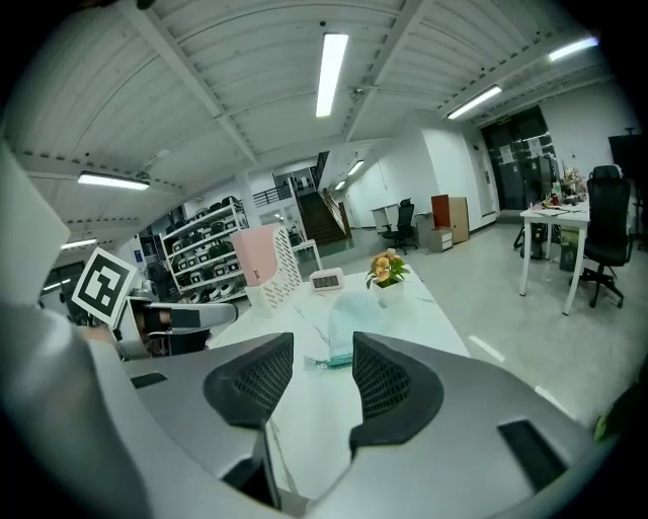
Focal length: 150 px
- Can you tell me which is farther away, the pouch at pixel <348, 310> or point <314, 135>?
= point <314, 135>
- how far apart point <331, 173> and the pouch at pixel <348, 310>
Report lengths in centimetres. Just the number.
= 497.0
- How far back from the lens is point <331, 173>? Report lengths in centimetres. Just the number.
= 448.1
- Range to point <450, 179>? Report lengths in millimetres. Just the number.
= 2338
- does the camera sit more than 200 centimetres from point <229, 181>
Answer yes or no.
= yes
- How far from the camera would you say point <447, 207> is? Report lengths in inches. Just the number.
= 89.9
